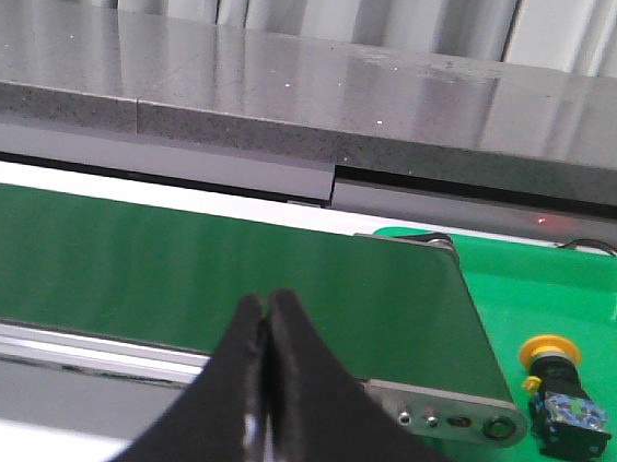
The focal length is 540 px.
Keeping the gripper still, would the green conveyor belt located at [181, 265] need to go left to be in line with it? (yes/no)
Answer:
no
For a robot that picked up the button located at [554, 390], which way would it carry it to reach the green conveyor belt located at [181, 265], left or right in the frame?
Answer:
left
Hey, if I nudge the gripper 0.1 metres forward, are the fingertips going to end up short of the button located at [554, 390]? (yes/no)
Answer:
yes
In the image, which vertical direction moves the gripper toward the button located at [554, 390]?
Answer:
down
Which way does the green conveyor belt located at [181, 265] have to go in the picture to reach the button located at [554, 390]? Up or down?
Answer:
down
